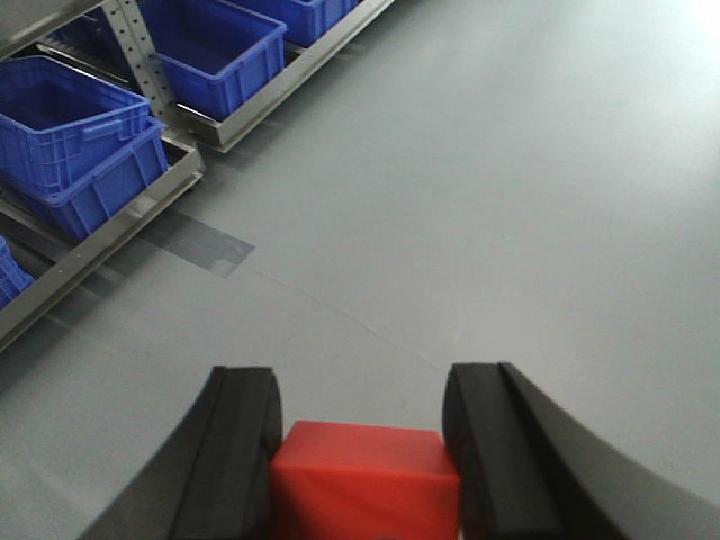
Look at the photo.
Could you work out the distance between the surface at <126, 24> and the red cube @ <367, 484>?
Around 159.0 centimeters.
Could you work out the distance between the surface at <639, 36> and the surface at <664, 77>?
Around 27.6 centimeters.
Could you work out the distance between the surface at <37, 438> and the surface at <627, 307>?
Around 144.3 centimeters.
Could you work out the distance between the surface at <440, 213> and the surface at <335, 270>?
Around 33.9 centimeters.
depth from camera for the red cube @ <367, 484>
Around 10.2 centimeters.
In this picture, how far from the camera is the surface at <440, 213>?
Around 154.4 centimeters.
